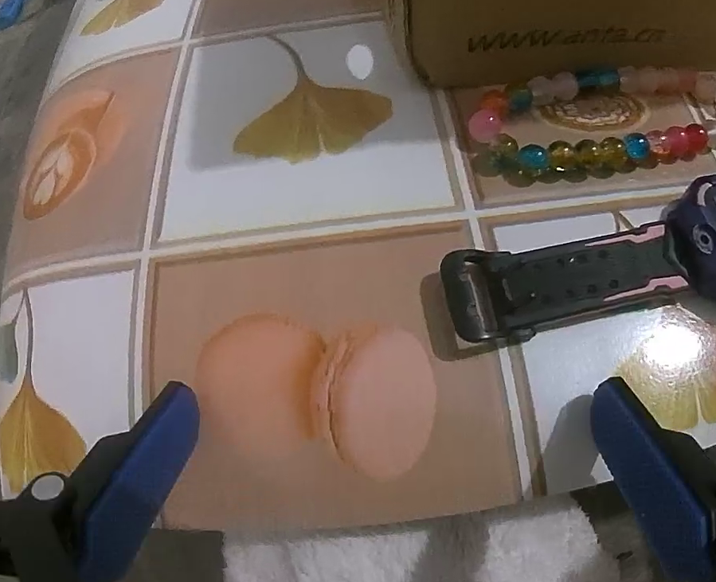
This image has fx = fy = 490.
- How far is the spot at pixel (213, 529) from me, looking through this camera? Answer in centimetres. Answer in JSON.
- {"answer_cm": 11.6}
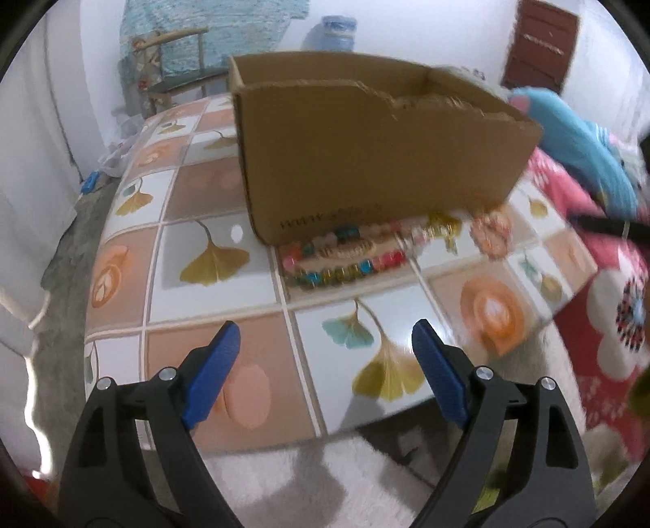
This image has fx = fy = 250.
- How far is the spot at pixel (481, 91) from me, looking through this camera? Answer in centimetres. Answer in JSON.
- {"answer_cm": 21.9}
